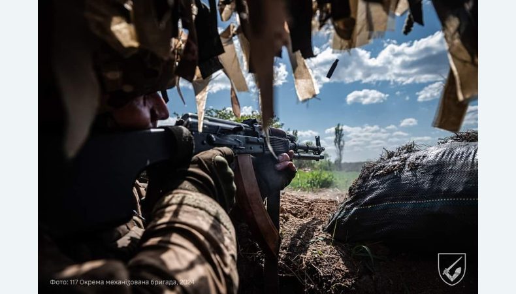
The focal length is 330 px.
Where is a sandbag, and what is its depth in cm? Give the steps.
Location: (413, 197)
Endpoints: (327, 225), (477, 180)
Span in the image = √((477 - 327)² + (225 - 180)²) = 157 px
Actual span ≈ 59.1 cm
Depth = focal length × actual span / span in the image = 330 × 59.1 / 157 = 124.2 cm
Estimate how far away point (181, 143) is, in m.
0.771
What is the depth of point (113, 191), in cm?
63.0
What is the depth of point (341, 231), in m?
1.420
